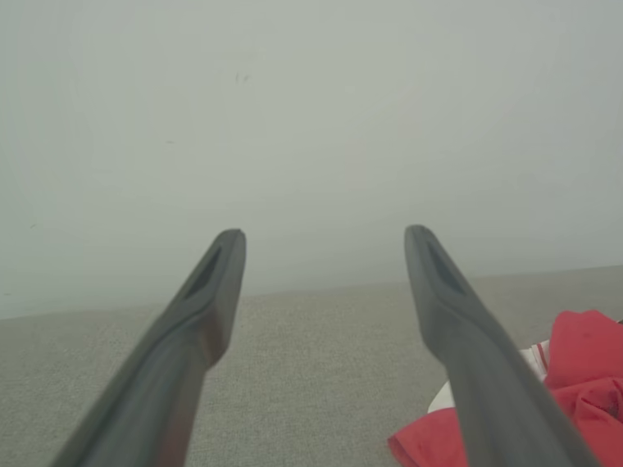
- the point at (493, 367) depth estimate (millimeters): 67
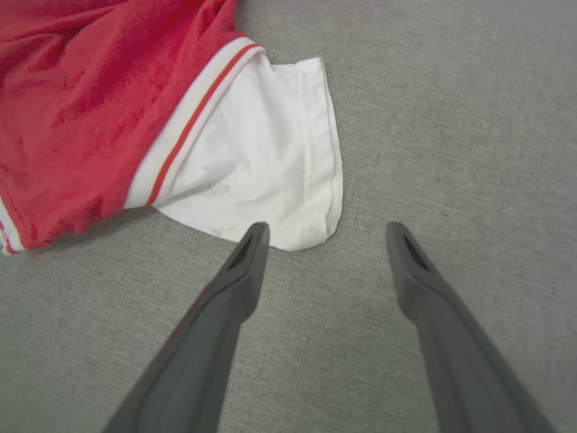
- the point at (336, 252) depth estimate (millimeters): 162
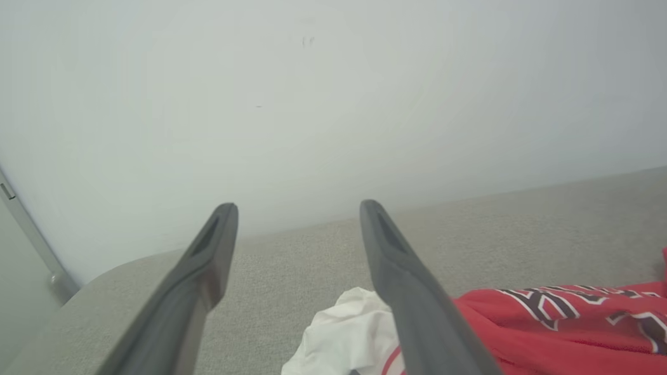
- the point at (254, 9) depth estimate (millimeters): 492
